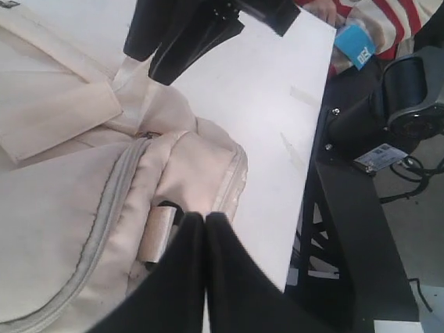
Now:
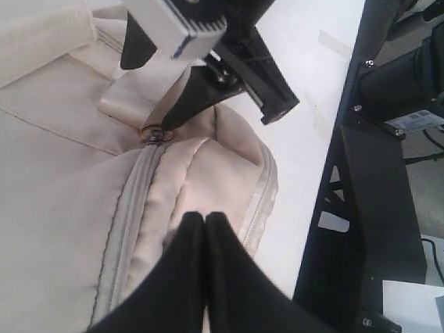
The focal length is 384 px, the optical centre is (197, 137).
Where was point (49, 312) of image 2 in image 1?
[57, 219]
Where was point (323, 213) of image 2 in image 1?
[312, 257]
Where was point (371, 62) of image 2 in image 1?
[337, 111]
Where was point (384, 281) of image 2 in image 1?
[375, 322]
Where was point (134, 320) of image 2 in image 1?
on the gripper
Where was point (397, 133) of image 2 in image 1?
[367, 170]
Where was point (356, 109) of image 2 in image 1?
[327, 147]
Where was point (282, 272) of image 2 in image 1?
hidden
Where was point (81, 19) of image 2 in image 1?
[91, 54]
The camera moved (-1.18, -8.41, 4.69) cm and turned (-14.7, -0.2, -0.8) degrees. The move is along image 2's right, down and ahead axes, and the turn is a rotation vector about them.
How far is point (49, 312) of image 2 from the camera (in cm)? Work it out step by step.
In image 1: (57, 219)
Lens distortion: small
With the camera's turn undone = (57, 219) rotated by (14.7, 0.2, 0.8) degrees = (61, 117)
Parallax in y = 117 - 312 = -195 px
Pixels from centre = 117 - 137 = -20 px
Depth = (focal length * move down - pixels from centre * move ahead) / parallax = (384 * (-8.41) - (-20) * 4.69) / (-195) = (-3229.44 - (-93.8)) / (-195) = -3135.64 / (-195) = 16.1 cm
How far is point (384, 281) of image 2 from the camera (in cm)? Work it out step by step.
In image 1: (375, 322)
Lens distortion: small
With the camera's turn undone = (375, 322) rotated by (14.7, 0.2, 0.8) degrees = (360, 214)
Parallax in y = 214 - 281 = -67 px
Pixels from centre = 214 - 137 = 77 px
Depth = (focal length * move down - pixels from centre * move ahead) / parallax = (384 * (-8.41) - 77 * 4.69) / (-67) = (-3229.44 - 361.13) / (-67) = -3590.57 / (-67) = 53.6 cm
